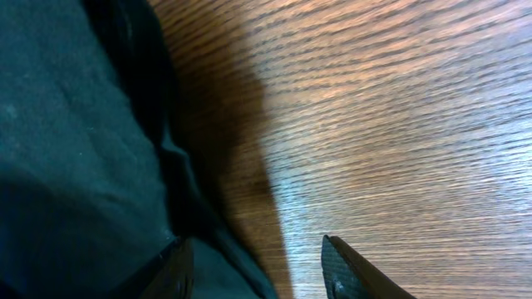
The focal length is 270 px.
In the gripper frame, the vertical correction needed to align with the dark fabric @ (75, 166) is 5 mm up.
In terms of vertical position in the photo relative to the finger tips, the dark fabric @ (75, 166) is further up.
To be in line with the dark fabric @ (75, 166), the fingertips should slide 97 mm to the left.
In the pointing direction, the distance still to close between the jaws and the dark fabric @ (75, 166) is 49 mm.
